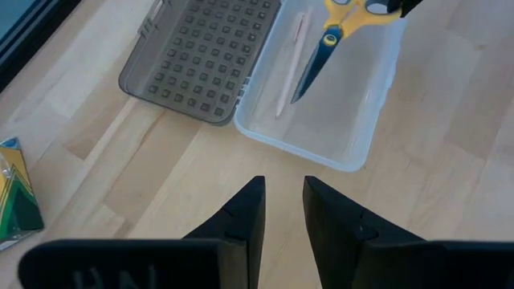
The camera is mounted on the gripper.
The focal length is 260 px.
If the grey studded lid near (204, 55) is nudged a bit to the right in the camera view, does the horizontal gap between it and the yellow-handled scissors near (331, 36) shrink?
yes
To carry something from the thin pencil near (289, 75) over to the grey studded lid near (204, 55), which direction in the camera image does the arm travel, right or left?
left
